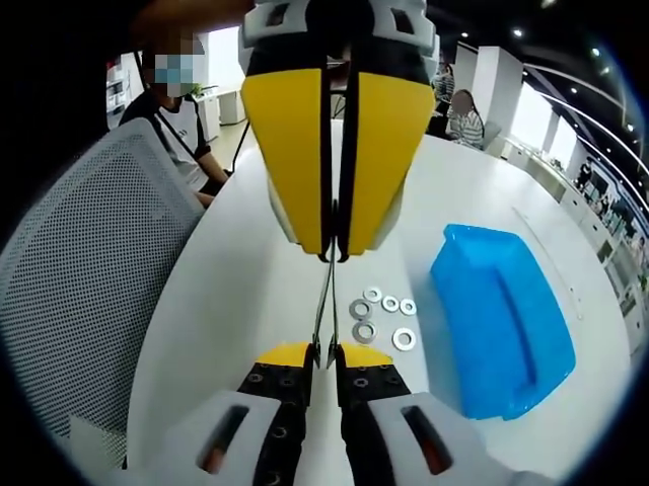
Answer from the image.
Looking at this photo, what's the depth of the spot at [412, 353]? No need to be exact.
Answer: 14 cm
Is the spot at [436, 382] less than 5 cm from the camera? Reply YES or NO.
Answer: NO
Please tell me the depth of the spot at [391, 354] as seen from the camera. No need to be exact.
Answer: 14 cm
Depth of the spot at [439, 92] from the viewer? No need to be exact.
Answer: 133 cm
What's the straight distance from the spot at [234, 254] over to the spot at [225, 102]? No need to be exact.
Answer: 421 cm
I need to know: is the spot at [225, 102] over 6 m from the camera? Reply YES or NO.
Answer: NO
